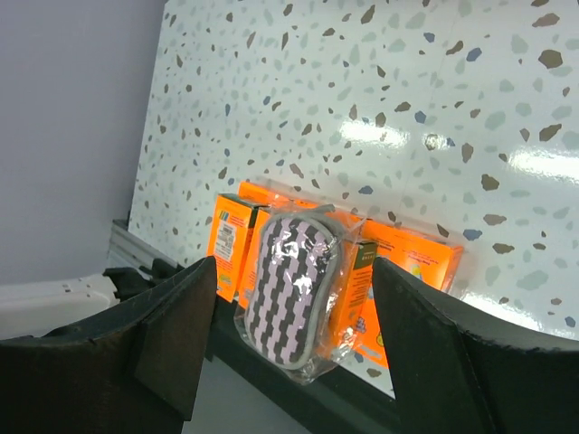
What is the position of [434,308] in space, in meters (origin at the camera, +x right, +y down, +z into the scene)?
(0.035, 0.022, 0.090)

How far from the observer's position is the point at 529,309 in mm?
349

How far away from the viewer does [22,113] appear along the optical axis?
0.636m

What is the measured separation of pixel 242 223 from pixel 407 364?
0.370 metres

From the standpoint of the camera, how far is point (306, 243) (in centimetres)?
33.1

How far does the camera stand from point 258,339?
369mm

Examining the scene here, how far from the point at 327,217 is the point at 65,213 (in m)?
0.656

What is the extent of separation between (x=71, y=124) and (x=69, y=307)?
40.2cm

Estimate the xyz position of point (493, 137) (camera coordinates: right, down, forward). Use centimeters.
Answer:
(20.5, -8.8, 36.7)

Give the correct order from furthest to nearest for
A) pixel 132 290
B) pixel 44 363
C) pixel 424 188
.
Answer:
pixel 132 290 → pixel 424 188 → pixel 44 363

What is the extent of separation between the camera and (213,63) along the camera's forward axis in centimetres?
62.7

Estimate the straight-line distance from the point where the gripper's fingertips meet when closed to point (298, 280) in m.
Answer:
0.191

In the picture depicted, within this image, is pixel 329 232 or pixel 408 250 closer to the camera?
pixel 329 232

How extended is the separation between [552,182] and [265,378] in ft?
1.500

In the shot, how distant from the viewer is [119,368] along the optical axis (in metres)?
0.069

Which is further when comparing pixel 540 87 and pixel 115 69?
pixel 115 69

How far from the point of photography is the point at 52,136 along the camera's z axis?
0.684 m

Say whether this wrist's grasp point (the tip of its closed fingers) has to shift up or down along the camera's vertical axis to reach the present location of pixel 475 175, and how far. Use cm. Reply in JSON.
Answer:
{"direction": "up", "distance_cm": 6.8}

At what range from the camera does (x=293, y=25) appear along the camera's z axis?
52.1cm

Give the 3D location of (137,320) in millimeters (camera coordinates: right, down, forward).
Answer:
(-37, 23, 82)

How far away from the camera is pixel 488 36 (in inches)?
14.54

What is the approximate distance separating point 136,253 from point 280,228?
552 mm

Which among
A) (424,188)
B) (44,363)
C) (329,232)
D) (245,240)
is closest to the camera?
(44,363)

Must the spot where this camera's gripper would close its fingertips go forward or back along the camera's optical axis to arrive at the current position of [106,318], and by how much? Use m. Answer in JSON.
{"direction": "back", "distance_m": 0.065}

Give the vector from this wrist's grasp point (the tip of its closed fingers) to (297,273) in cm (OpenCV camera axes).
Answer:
(0.2, 3.0, 18.7)

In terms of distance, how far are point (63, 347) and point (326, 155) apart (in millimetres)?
456

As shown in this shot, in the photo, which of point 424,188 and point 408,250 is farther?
point 424,188
